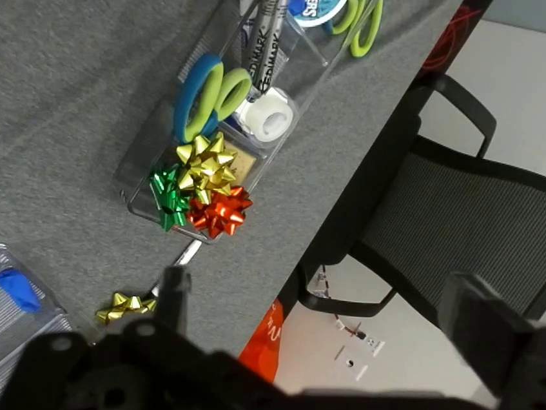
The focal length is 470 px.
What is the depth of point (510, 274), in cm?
111.4
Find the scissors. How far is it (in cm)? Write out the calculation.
Pixel: (222, 88)
Edge pixels: (189, 142), (223, 71)
Span in the image = sqrt((223 - 189)^2 + (142 - 71)^2) = 79 px
Real span: about 6.7 cm
Depth = focal length * real span / span in the image = 470 * 6.7 / 79 = 39.9 cm
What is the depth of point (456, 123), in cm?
152.3
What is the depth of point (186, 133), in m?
0.397
